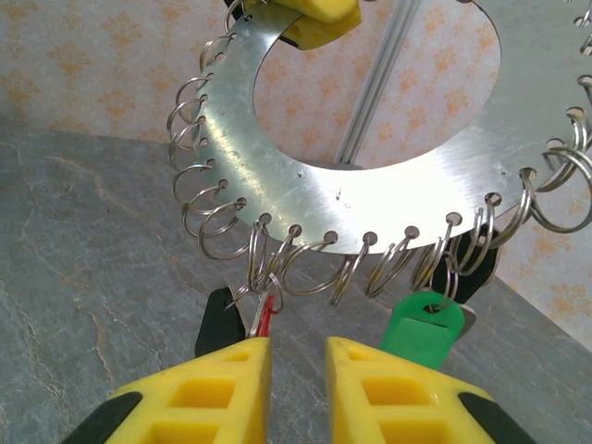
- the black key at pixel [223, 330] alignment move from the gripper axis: 1.1in left and 0.8in down
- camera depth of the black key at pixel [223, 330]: 5.1in
